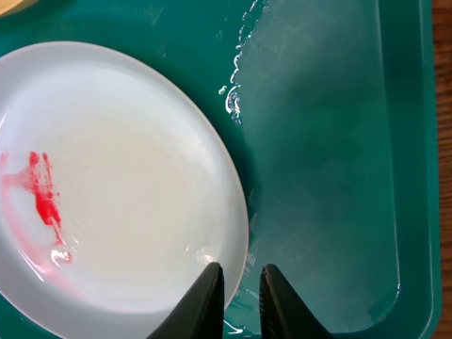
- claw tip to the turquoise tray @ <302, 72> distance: 10.4 centimetres
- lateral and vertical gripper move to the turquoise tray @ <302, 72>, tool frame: 3.0 centimetres to the right, 5.2 centimetres up
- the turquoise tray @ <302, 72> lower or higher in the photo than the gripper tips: higher
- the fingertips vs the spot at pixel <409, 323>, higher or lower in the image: higher
